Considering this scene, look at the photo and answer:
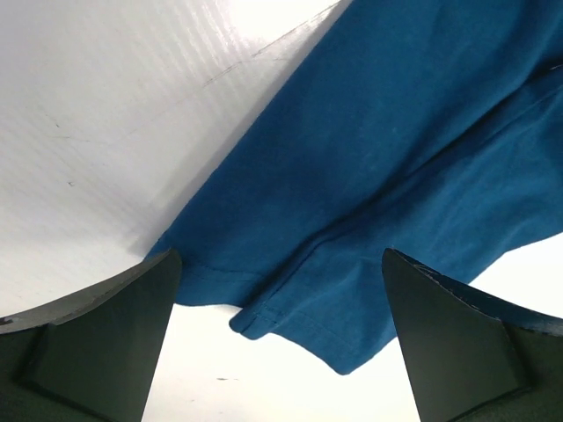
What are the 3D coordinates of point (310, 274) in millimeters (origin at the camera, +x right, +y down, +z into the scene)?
(16, 29, 182)

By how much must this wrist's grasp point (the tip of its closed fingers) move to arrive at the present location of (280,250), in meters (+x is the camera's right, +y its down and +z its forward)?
(0.001, -0.002, 0.026)

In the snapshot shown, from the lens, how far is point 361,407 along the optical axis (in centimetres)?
31.6

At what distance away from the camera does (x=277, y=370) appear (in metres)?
0.251

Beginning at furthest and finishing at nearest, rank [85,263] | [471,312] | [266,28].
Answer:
[85,263] > [266,28] > [471,312]

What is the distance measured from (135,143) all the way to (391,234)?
0.393ft

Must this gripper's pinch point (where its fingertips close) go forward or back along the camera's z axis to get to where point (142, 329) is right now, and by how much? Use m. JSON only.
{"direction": "back", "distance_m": 0.038}

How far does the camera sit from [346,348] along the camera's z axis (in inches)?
9.21

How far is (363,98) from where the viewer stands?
0.134 m

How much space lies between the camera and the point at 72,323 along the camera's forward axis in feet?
0.248

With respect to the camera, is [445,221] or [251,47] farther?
[445,221]

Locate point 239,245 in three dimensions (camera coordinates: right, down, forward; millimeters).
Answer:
(-20, 12, 167)

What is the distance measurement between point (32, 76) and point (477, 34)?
0.157m

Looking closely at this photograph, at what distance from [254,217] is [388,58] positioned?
0.281 ft

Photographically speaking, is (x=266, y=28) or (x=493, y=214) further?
(x=493, y=214)

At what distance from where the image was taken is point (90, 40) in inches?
4.29

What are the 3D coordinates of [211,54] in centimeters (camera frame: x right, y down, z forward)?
(-2.4, -5.7, 11.8)

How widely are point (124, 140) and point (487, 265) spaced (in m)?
0.206

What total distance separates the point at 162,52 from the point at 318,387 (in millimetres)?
259

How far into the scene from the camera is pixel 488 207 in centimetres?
17.8

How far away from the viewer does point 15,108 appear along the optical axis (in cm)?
11.7

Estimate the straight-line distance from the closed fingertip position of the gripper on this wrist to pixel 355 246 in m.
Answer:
0.045

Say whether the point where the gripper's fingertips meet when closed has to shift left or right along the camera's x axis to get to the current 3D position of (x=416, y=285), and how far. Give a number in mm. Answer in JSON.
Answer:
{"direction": "right", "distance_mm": 46}

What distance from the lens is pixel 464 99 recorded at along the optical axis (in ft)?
0.460

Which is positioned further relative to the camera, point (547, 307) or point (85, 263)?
point (547, 307)

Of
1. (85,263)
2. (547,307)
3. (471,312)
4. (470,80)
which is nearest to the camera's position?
(471,312)

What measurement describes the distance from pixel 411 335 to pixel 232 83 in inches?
4.27
